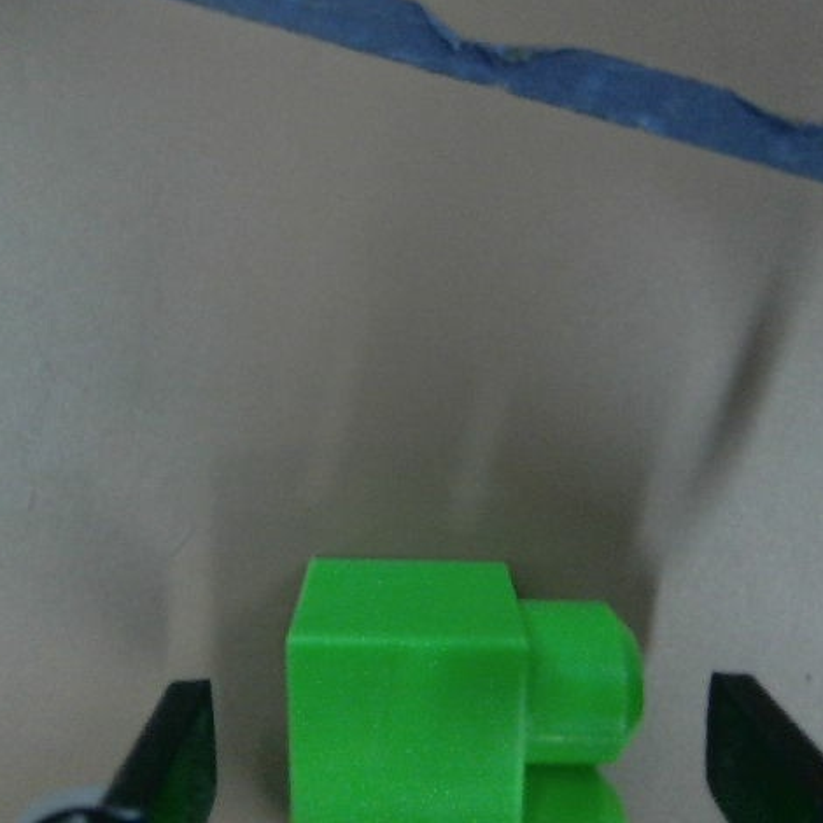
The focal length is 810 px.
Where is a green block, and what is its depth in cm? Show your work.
Position in the image: (436, 683)
Endpoints: (289, 690), (640, 690)
Size in pixels = 640 - 289 = 351 px
Actual size: about 5.7 cm
Depth = focal length * actual size / size in pixels = 810 * 5.7 / 351 = 13.2 cm
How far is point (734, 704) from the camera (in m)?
0.134
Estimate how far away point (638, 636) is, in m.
0.157
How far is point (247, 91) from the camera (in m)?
0.138
